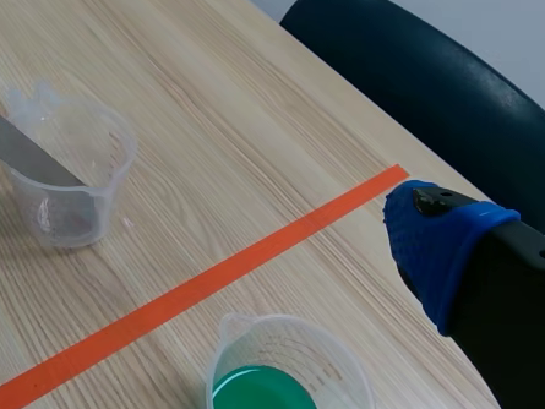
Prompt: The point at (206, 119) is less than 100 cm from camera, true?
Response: Yes.

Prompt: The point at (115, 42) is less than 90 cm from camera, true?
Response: Yes.

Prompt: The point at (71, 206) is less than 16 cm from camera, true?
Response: No.

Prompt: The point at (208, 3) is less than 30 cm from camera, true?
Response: No.

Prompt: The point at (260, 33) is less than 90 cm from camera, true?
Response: Yes.

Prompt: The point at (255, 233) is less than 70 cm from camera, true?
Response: Yes.

